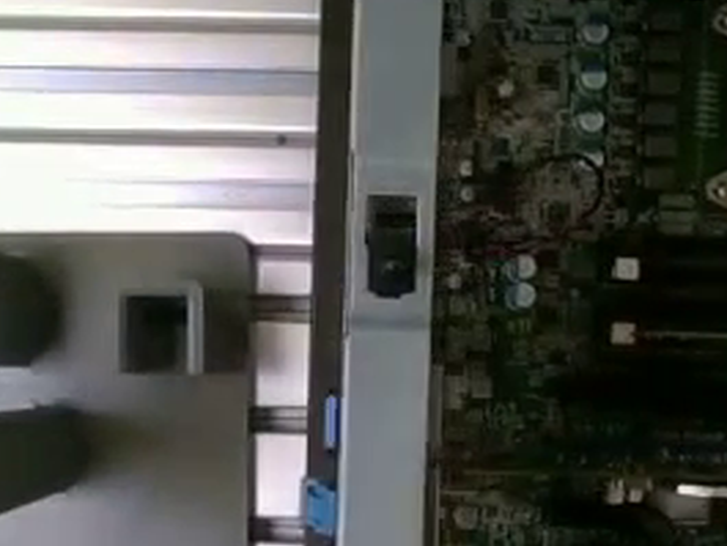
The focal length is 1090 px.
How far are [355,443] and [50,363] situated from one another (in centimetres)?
20.0

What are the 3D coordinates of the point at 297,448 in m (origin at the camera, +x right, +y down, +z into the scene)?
(-0.023, 0.062, 0.381)

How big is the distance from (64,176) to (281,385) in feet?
0.35

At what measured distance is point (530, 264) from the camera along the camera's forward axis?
356mm

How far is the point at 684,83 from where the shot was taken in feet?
1.21

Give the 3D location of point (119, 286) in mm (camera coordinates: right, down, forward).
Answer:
(-85, 5, 381)

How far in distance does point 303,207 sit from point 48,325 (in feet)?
0.32

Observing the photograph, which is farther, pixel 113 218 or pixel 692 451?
pixel 113 218

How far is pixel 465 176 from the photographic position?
0.36 meters

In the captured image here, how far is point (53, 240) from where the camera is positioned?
383 mm

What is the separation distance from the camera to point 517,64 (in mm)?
368

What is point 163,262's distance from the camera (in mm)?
382

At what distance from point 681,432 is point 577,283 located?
0.06m

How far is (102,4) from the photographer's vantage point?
0.39m

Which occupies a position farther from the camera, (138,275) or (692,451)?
(138,275)

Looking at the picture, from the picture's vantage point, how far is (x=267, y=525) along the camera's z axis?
0.38 meters

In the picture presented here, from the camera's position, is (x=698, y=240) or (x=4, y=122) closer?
(x=698, y=240)

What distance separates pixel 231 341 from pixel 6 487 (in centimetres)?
10.2

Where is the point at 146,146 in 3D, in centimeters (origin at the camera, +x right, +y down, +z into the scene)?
(-7.6, -4.4, 39.0)

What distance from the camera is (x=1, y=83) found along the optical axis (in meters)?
0.39

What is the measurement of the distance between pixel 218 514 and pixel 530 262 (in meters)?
0.14
